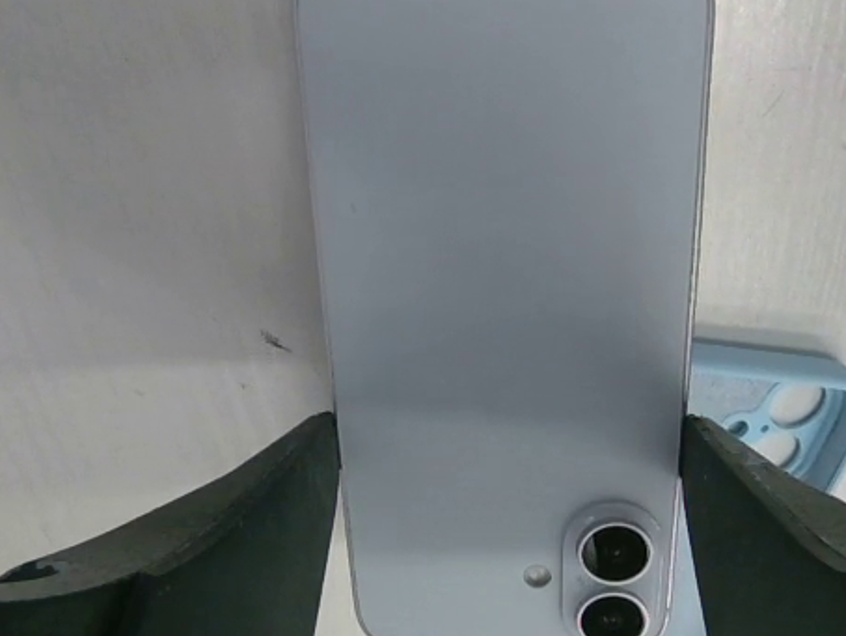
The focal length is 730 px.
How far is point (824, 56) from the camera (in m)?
0.150
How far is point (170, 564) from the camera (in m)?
0.077
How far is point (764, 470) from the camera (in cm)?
11.1
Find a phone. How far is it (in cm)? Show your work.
Pixel: (505, 86)
Edges: (323, 292), (690, 292)
Apparent size = 690 - 323 = 367 px
Actual size: about 6.8 cm
Depth = focal length * actual size / apparent size = 730 * 6.8 / 367 = 13.5 cm
